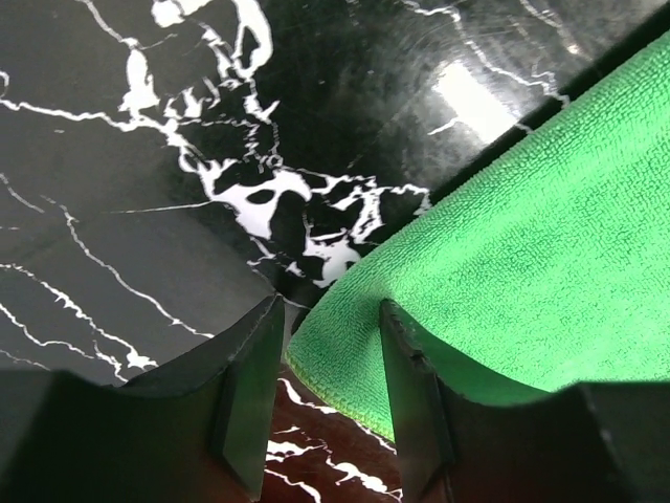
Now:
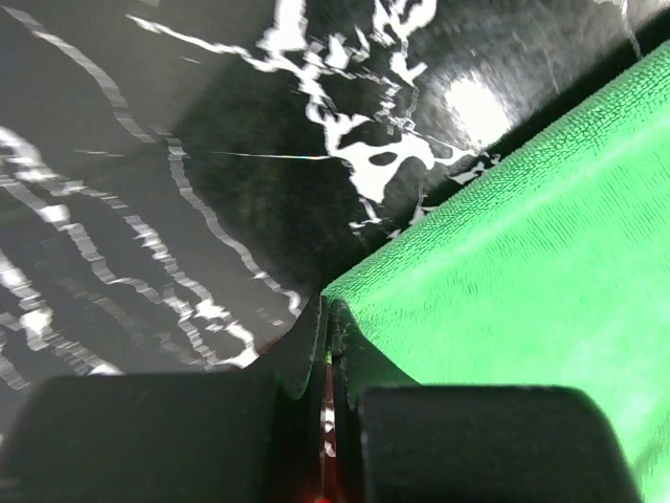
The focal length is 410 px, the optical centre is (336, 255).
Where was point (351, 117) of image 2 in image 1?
[221, 162]
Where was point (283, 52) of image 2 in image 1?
[140, 111]
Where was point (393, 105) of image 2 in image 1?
[256, 144]
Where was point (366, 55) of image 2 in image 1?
[217, 100]
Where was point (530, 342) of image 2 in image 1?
hidden
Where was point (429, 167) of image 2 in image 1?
[307, 198]
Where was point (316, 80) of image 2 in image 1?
[177, 131]
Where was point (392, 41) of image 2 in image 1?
[238, 84]
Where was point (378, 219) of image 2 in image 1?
[272, 254]
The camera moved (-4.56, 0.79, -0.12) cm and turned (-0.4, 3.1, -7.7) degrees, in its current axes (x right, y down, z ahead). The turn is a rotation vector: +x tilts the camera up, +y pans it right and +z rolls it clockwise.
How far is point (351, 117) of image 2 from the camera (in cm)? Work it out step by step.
Same point in image 1: (221, 162)
Lens distortion: small
Corrected for the turn = (221, 162) rotated by (0.4, -3.1, 7.7) degrees = (211, 141)
Disparity in x = 211 - 351 = -140 px
Pixels from centre = 211 - 336 = -125 px
Depth = (focal length * move right - pixels from centre * move ahead) / disparity = (410 * (-4.56) - (-125) * (-0.12)) / (-140) = (-1869.6 - 15) / (-140) = -1884.6 / (-140) = 13.5 cm
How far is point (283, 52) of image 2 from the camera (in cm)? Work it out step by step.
Same point in image 1: (140, 111)
Lens distortion: small
Corrected for the turn = (140, 111) rotated by (0.4, -3.1, 7.7) degrees = (134, 77)
Disparity in x = 134 - 283 = -149 px
Pixels from centre = 134 - 336 = -202 px
Depth = (focal length * move right - pixels from centre * move ahead) / disparity = (410 * (-4.56) - (-202) * (-0.12)) / (-149) = (-1869.6 - 24.24) / (-149) = -1893.84 / (-149) = 12.7 cm
